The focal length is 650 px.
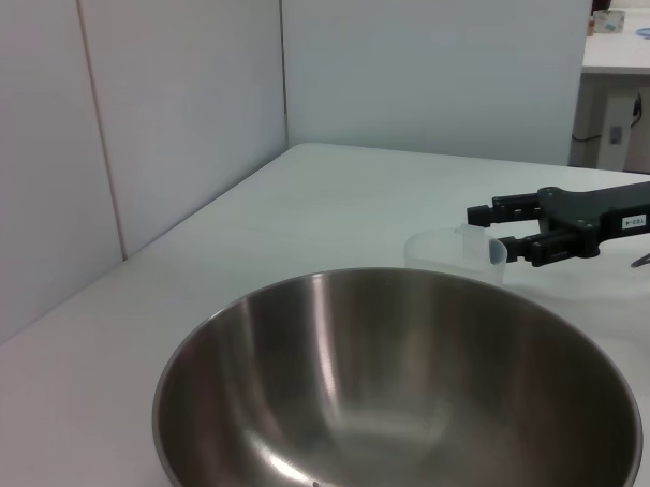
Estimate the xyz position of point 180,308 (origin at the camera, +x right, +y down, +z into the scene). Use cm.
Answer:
(-12.1, 5.5, 54.6)

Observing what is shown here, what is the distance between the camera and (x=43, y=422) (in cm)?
42.6

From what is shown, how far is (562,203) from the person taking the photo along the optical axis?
0.52 meters

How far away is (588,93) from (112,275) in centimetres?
144.9

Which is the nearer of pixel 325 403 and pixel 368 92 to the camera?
pixel 325 403

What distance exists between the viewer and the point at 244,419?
0.37 metres

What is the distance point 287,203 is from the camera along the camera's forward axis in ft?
2.45

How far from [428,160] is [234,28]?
0.969 ft

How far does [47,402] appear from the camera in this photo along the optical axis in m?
0.44

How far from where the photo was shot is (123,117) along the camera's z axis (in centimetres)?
59.9

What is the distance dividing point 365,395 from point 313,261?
0.22m

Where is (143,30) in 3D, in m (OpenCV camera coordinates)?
(-0.169, -0.198, 0.609)

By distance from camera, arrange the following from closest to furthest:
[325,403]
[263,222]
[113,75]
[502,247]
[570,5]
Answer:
[325,403] → [502,247] → [113,75] → [263,222] → [570,5]

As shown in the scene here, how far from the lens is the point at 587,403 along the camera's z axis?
0.33 metres

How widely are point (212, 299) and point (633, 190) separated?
0.35 m

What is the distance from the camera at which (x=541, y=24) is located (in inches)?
32.32

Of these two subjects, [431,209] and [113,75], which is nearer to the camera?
[113,75]

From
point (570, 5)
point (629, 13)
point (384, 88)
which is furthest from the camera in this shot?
point (629, 13)

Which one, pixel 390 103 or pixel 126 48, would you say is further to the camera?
pixel 390 103

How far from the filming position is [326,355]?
40.7 centimetres

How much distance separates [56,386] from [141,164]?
249mm

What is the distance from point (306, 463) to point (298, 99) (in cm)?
64.3

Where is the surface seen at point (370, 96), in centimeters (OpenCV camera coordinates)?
(6.3, -20.4, 90.5)
